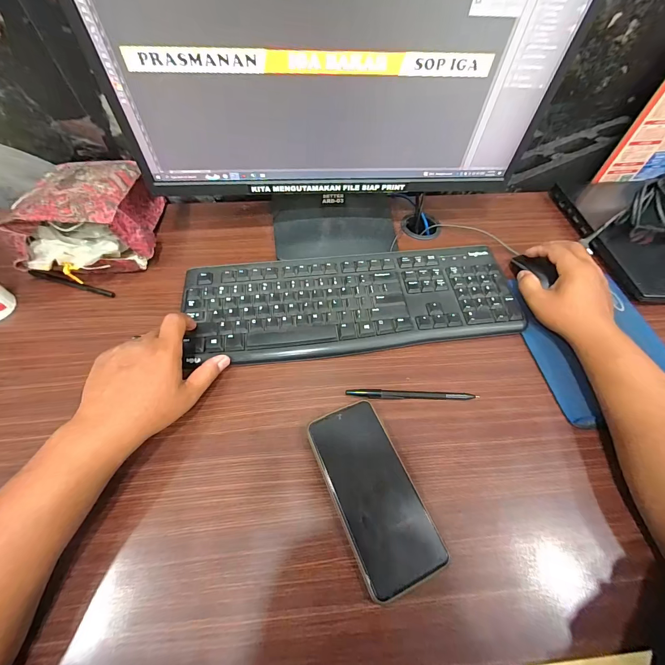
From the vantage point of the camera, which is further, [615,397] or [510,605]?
[615,397]

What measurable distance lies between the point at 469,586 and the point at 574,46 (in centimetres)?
54.6

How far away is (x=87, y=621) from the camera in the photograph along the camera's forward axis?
0.26m

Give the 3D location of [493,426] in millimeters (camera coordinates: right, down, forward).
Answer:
(181, 106, 355)

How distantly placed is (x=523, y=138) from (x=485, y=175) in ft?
0.18

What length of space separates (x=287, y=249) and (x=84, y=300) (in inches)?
11.19

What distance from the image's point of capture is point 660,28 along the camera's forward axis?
41.6 centimetres

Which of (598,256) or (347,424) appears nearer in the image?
(347,424)

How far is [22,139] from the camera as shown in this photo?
460mm

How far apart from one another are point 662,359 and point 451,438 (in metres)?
0.31

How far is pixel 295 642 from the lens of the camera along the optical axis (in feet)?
0.85

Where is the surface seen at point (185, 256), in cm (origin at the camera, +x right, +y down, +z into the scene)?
(-22.4, -11.7, 48.3)

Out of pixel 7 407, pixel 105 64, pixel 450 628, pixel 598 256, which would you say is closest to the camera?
pixel 450 628

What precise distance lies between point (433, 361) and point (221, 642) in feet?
1.10

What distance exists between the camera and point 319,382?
1.225 ft

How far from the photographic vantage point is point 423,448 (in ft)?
1.11

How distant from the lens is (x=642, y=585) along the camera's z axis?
281 millimetres

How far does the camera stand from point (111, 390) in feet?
0.92

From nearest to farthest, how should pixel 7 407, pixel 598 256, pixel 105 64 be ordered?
pixel 105 64, pixel 7 407, pixel 598 256

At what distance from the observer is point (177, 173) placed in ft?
1.35

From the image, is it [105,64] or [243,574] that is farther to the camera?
[105,64]

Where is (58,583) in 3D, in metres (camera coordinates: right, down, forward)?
(-0.238, 0.218, 0.275)

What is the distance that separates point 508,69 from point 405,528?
0.49 meters
